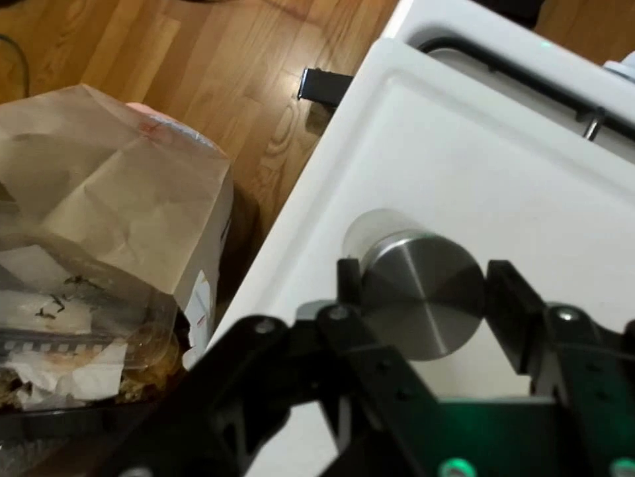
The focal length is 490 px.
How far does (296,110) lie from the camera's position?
4.013 ft

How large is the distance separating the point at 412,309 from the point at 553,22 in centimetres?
136.8

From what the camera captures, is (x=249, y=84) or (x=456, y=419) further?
(x=249, y=84)

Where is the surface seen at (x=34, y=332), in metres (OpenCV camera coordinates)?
(-0.267, 0.088, 0.468)

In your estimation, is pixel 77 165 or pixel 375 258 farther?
pixel 77 165

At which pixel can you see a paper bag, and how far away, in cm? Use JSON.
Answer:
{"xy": [124, 199], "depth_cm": 44.2}

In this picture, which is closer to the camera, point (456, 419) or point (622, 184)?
point (456, 419)

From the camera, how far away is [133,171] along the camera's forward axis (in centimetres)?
48.1

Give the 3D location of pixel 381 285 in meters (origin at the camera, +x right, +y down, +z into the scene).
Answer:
(0.022, 0.016, 0.164)

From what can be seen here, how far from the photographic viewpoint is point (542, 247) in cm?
25.5

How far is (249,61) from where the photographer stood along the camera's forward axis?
1238 mm

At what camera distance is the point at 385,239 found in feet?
0.559

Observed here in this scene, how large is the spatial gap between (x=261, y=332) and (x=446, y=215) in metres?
0.169

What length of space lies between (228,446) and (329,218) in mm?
178

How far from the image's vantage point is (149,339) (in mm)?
490

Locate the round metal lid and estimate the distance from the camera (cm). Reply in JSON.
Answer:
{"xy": [426, 299], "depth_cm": 16.3}

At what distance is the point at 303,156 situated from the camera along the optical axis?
1217 millimetres

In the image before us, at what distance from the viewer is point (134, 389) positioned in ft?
1.531

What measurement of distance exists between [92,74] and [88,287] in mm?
999
